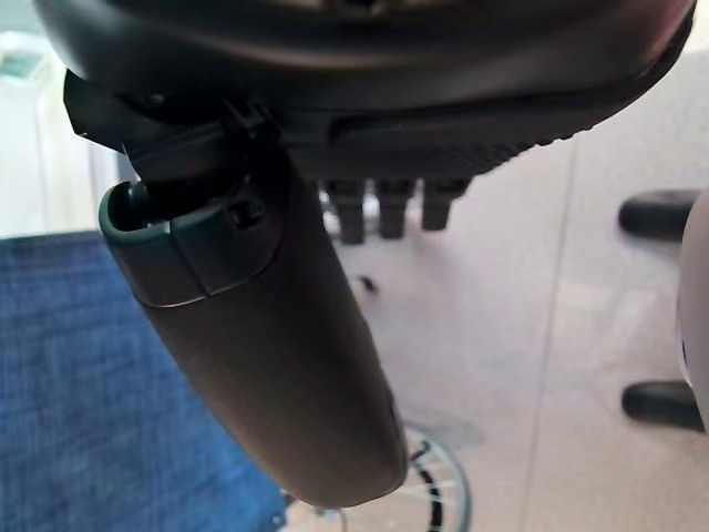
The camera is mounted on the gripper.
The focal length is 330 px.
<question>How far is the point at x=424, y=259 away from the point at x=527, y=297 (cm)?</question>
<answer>21.3</answer>
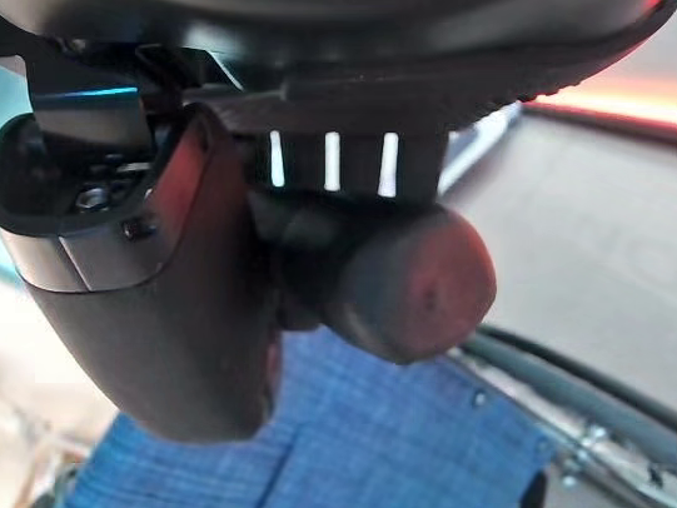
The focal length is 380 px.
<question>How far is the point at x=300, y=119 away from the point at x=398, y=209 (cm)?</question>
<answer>2.5</answer>
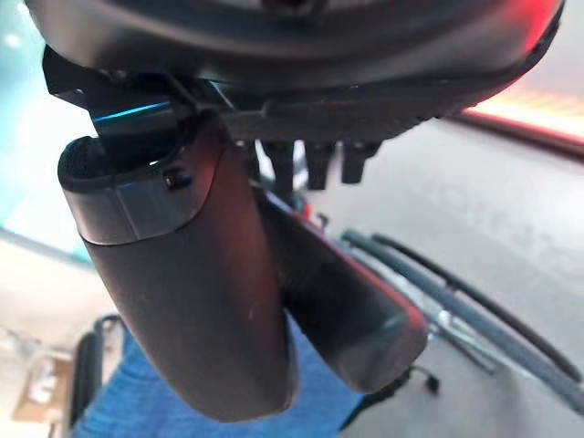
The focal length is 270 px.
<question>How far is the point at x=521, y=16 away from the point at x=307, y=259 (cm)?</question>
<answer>6.8</answer>
